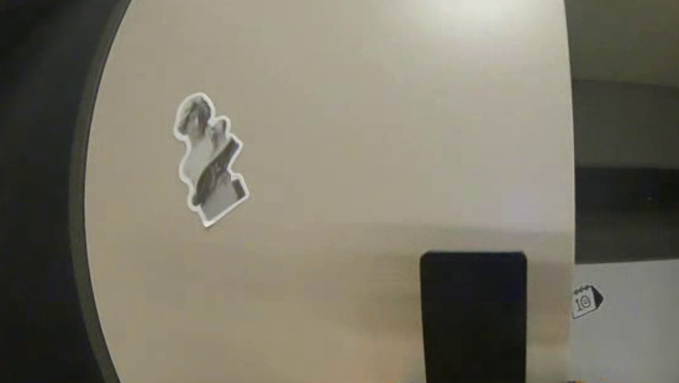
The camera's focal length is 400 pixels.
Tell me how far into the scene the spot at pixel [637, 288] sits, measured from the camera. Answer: 31.6 centimetres, roughly.
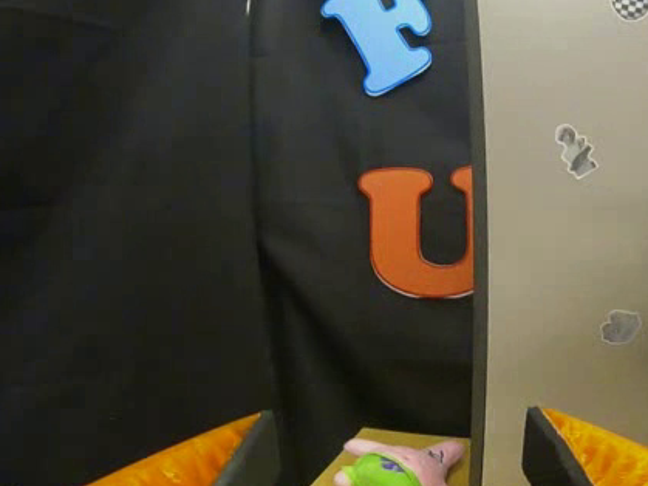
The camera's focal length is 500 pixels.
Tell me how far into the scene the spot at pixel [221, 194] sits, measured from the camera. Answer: 99.1 centimetres, roughly.
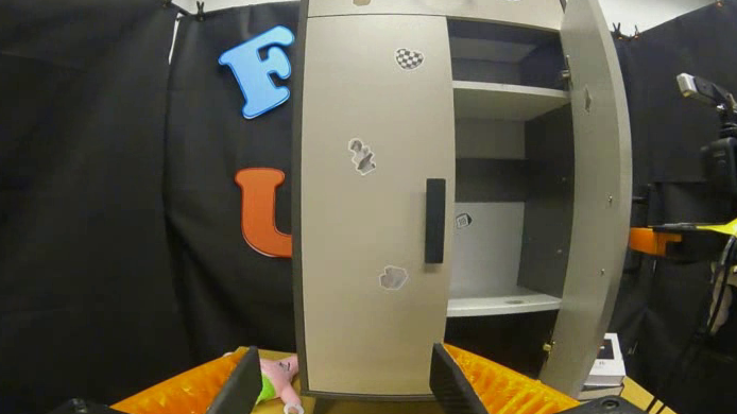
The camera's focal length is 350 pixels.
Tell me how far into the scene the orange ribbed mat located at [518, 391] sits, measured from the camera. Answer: 9.8 centimetres, roughly.
